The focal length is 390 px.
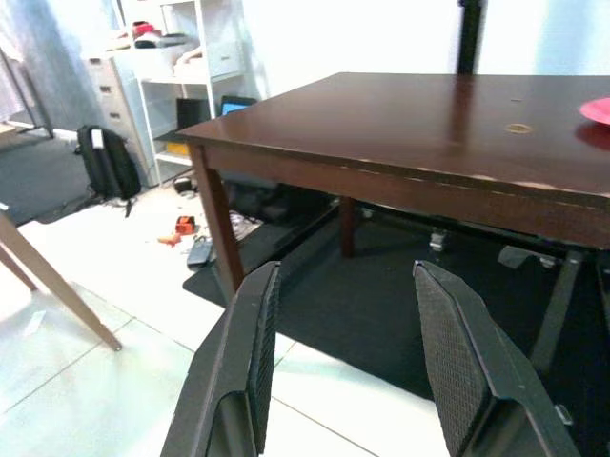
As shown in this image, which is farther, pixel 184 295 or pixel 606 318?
pixel 184 295

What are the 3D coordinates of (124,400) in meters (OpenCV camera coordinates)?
(-0.461, 0.452, 0.972)

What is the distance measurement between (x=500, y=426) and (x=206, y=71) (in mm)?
1699

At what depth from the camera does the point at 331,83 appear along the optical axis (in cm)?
97.3

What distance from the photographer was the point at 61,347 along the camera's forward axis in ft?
3.839

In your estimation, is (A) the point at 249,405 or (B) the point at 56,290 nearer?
(A) the point at 249,405

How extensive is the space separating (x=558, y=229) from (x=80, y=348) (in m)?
1.261

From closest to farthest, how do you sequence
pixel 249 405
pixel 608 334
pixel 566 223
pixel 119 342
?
pixel 249 405 < pixel 566 223 < pixel 608 334 < pixel 119 342

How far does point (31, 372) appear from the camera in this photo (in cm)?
110.1

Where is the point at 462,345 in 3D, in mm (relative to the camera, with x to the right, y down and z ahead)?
(32, 25, 77)

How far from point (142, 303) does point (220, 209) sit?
68.2 centimetres

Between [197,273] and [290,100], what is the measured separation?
0.768 meters

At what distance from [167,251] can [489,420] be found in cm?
158.5

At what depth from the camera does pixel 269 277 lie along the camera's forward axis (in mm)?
96

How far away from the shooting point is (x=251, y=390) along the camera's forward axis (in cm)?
6.6

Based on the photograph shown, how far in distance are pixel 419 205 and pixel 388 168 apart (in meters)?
0.066

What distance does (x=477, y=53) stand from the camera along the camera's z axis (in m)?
1.082

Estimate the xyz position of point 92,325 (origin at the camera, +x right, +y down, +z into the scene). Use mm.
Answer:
(-587, 283, 1056)

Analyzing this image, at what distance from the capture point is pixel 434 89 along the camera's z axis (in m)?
0.853

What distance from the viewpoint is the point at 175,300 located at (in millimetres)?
1276

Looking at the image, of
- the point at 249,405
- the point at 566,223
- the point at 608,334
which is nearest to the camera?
the point at 249,405

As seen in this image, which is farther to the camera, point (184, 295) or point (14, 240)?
point (184, 295)

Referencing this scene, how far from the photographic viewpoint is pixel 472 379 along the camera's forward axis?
7.1cm
